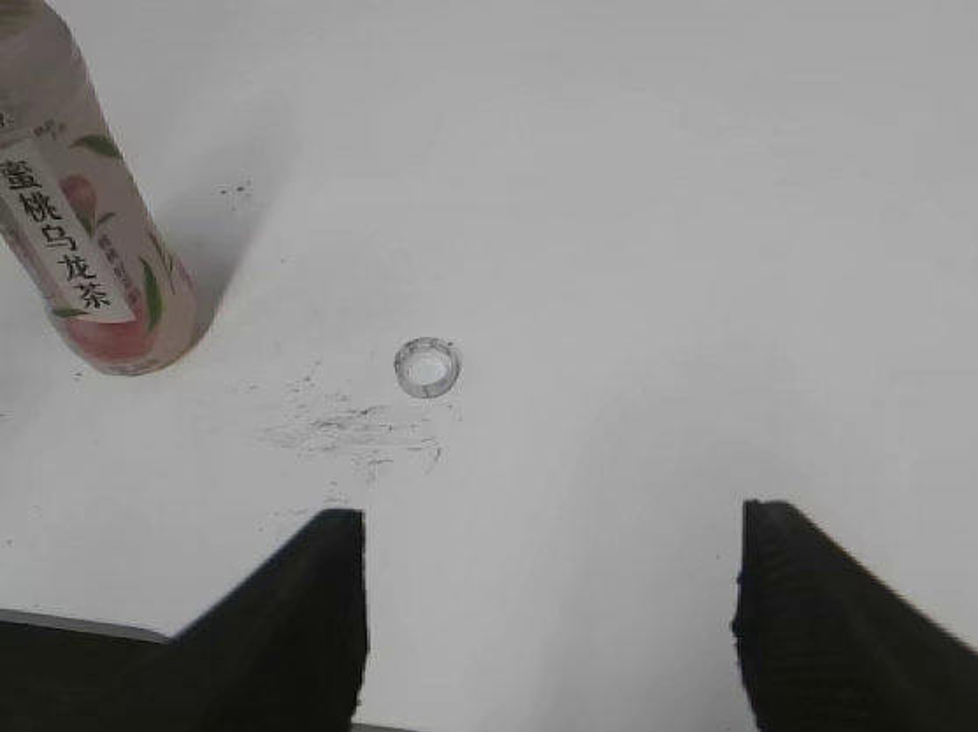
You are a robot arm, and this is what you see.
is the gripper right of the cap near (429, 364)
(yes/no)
Yes.
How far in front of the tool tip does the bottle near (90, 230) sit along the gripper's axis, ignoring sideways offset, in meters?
Still 0.264 m.
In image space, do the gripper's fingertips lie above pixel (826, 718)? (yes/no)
Yes.
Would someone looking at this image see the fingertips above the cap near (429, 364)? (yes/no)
No.
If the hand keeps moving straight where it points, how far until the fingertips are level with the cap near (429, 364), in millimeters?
That'd be 305 mm.
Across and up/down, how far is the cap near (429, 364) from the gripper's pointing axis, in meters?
Move 0.060 m left and 0.096 m down.
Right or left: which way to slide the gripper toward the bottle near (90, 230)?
Easy: left.
